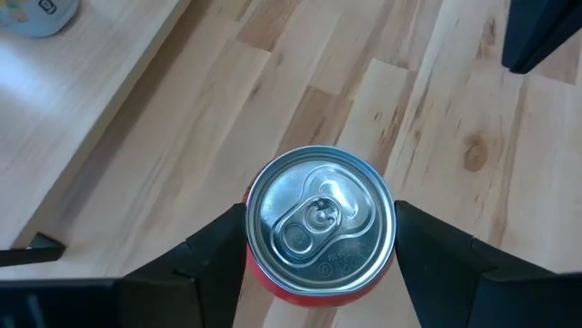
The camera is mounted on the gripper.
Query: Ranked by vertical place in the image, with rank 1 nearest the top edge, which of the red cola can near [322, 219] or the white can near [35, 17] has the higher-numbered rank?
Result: The red cola can.
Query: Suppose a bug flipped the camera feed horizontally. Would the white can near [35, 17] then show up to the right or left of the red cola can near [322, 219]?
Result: Right.
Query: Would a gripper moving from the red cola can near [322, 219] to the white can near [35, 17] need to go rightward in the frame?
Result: No.
